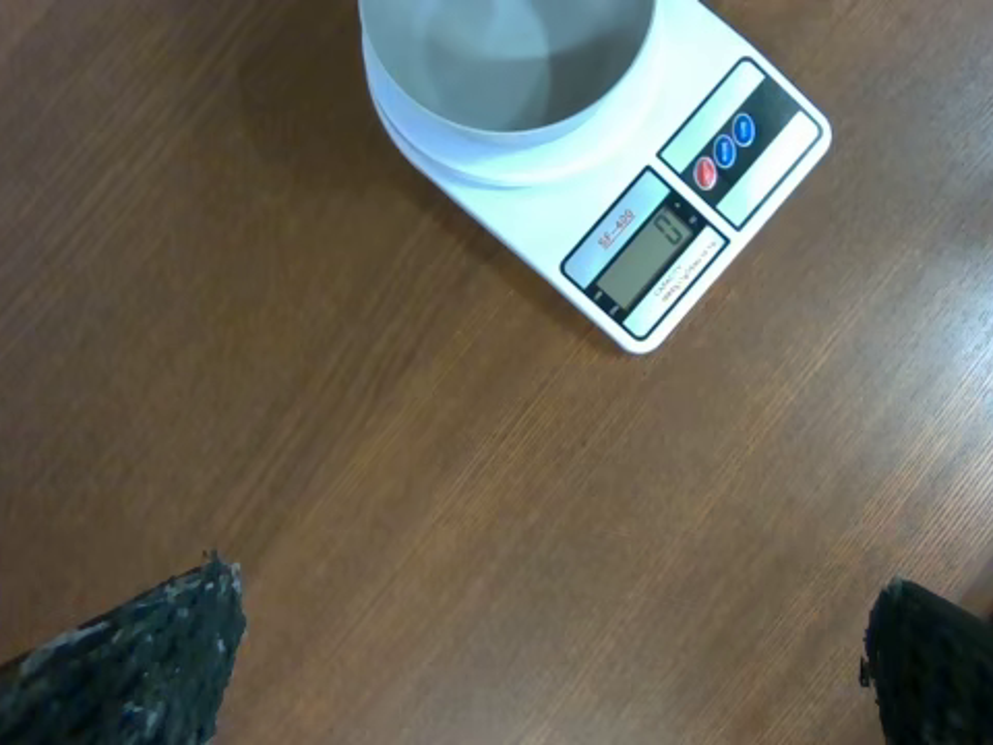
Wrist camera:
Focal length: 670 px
### how far till the fingertips are even with the white scale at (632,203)
[A] 135 millimetres [B] 497 millimetres [C] 952 millimetres [D] 259 millimetres
[D]

### What's the lateral misalignment of the white scale relative to the jaws?
[A] right: 32 millimetres [B] left: 32 millimetres
[A]

### Please estimate how far the red button lies ahead of the gripper tips along its pointing axis.
[A] 135 millimetres [B] 1068 millimetres [C] 536 millimetres [D] 269 millimetres
[D]

### How much higher or lower than the tool line is the red button, as seen by the wrist camera? (Unit: millimetres) A rough figure will do.
up: 16 millimetres

### How far do I shift left or right to line up with the red button?
[A] right: 68 millimetres [B] left: 68 millimetres
[A]

